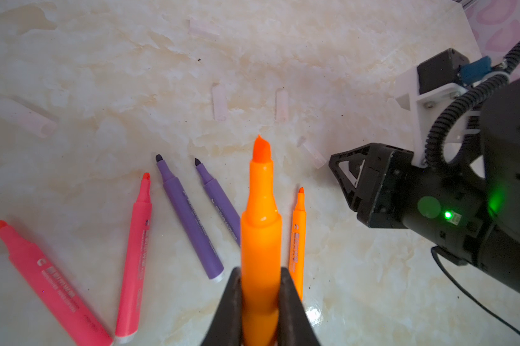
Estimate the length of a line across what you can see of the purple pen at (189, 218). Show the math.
True size ≈ 12.3 cm
Edge pixels: (157, 155), (220, 280)
Size in the image = sqrt((220 - 157)^2 + (280 - 155)^2) = 140 px
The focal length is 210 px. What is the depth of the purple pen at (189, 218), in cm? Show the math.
Depth = focal length * true size / size in the image = 210 * 12.3 / 140 = 18.4 cm
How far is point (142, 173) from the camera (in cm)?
19.9
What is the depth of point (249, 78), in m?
0.267
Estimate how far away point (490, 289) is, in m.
0.327
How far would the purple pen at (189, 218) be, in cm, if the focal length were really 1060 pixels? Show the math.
Depth = focal length * true size / size in the image = 1060 * 12.3 / 140 = 93.1 cm
